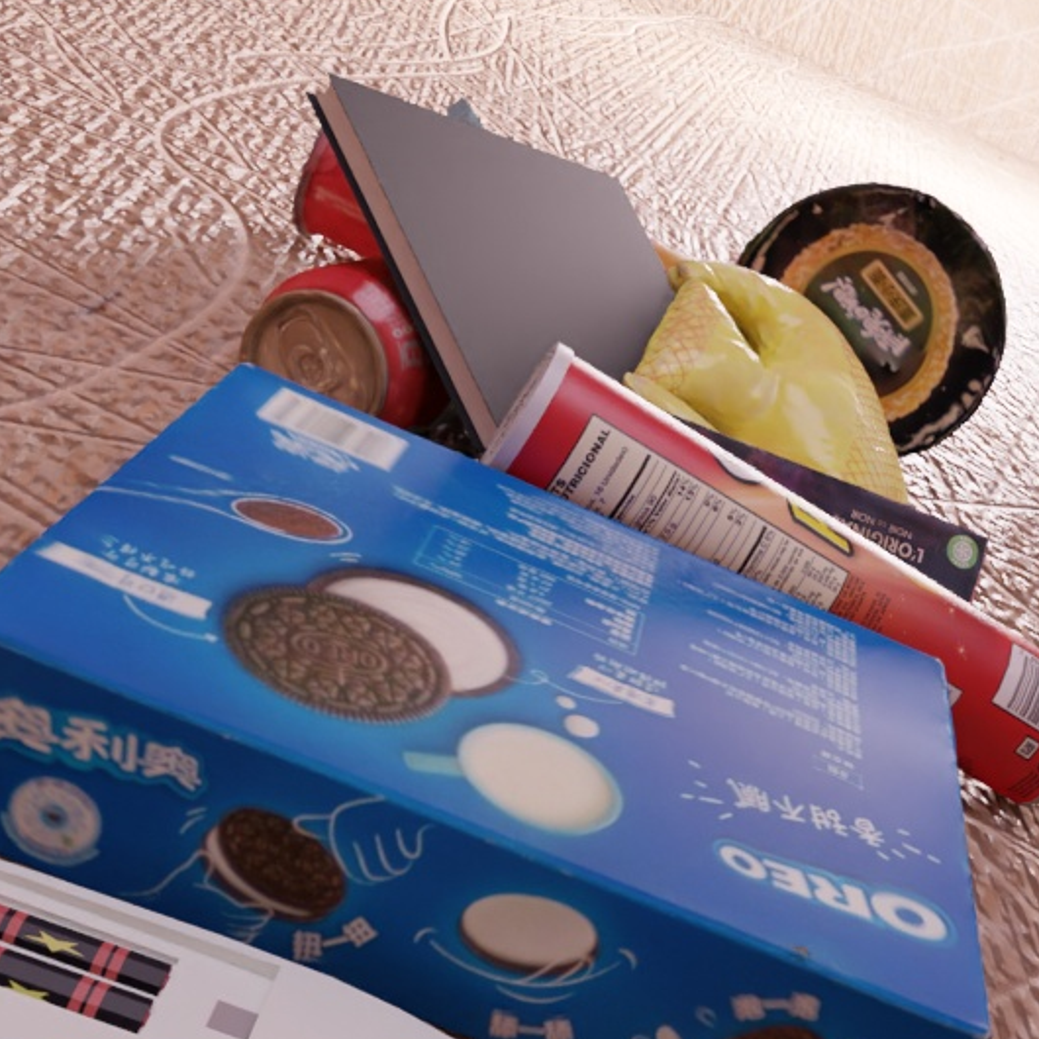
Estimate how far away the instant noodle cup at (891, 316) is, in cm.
92.1
